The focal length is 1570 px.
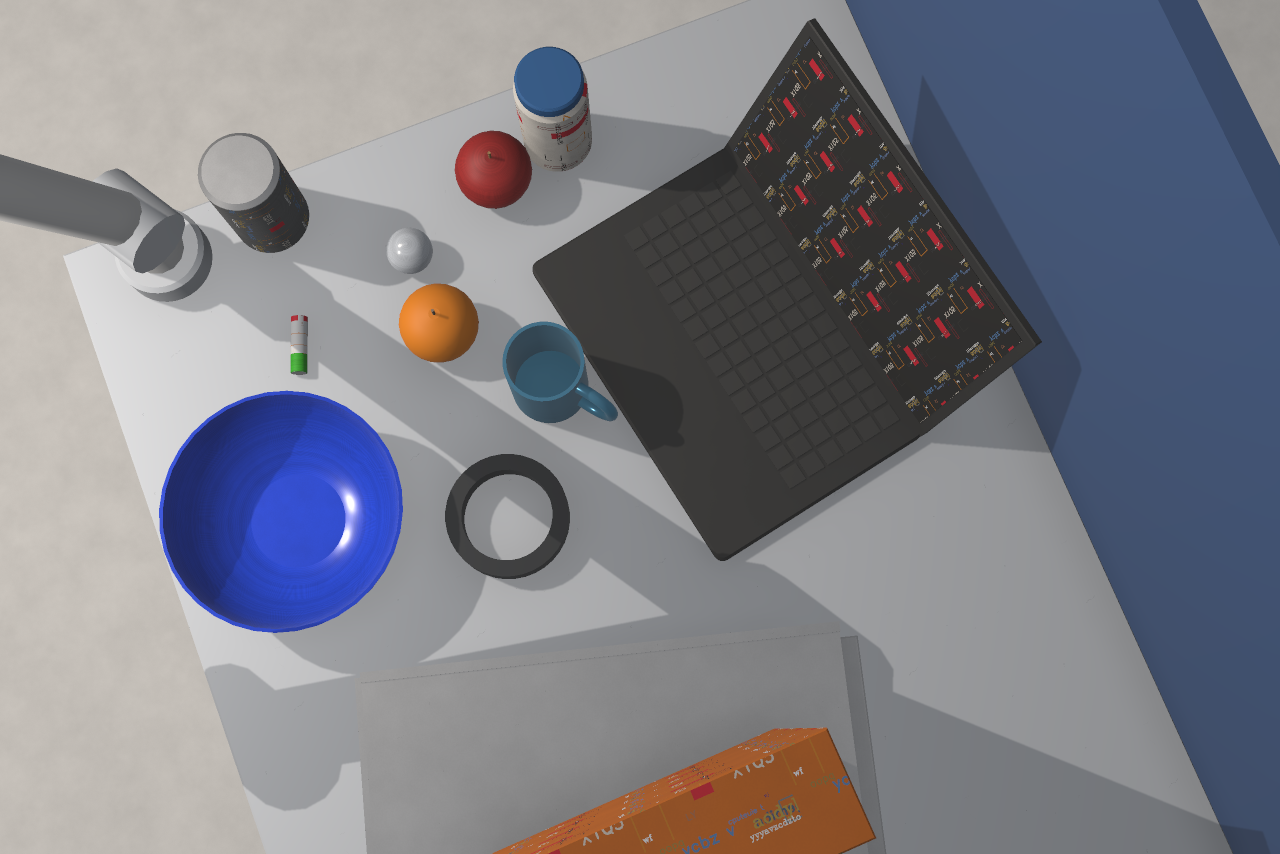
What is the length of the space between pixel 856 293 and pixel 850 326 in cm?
3.8

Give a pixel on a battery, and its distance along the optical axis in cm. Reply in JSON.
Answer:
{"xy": [299, 345], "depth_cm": 134.3}

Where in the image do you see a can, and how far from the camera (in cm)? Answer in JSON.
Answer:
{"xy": [253, 192], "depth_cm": 125.6}

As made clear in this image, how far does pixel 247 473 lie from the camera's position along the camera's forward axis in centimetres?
132.5

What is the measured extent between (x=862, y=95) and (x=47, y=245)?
1.50m

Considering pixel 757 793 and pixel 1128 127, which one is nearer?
pixel 757 793

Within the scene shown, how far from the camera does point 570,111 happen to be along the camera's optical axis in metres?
1.27

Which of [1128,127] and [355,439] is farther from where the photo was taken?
[355,439]

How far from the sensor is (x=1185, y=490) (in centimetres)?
108.5

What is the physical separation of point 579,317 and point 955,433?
13.27 inches

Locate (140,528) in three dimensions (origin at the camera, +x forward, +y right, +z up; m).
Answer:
(2.206, -0.703, -0.143)

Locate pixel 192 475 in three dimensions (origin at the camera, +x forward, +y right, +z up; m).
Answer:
(1.294, -0.369, -0.040)

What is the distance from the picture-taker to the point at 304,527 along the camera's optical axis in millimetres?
1323

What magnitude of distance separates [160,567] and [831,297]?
123.1 cm

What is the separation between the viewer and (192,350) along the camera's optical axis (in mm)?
1357

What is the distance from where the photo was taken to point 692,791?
667 millimetres

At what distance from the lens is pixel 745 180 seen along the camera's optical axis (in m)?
1.37

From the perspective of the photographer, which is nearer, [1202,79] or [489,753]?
[1202,79]

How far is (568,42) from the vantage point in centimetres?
234.3
